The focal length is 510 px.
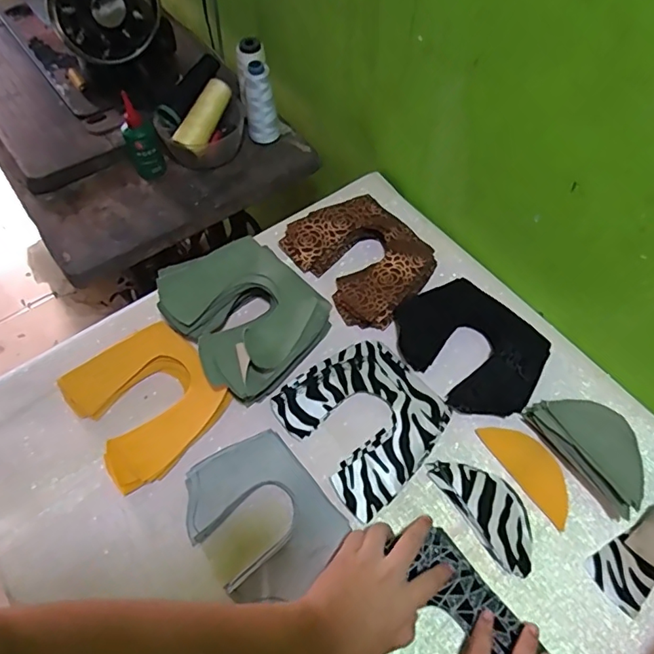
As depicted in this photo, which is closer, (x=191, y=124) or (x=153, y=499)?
(x=153, y=499)

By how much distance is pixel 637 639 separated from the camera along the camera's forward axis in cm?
43.1

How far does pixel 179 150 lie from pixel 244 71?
139 mm

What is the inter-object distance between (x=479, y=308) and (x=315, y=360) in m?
0.19

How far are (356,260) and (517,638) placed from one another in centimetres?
43.2

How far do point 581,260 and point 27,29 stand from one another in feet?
3.13

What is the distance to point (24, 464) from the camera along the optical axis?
0.53 metres

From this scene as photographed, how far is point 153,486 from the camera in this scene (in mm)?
507

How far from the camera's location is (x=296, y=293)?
21.95 inches

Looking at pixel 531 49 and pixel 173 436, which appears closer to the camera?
pixel 531 49

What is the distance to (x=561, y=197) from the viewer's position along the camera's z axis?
0.50 meters

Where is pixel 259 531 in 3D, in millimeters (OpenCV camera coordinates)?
(-64, 194, 488)

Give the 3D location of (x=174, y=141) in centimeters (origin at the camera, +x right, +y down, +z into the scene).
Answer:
(-20.6, -25.1, 69.5)

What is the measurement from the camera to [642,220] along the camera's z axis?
441 mm

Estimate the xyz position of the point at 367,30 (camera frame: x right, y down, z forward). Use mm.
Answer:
(49, -351, 608)

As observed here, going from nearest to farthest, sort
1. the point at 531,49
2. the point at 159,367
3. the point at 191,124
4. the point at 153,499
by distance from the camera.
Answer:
the point at 531,49
the point at 153,499
the point at 159,367
the point at 191,124

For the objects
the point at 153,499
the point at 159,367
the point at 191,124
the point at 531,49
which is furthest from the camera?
the point at 191,124

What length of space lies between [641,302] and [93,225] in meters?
0.66

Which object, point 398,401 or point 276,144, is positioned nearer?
point 398,401

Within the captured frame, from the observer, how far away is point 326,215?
2.117 feet

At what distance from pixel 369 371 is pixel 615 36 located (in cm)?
36.1

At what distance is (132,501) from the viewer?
499mm

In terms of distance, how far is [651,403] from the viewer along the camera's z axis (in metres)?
0.52
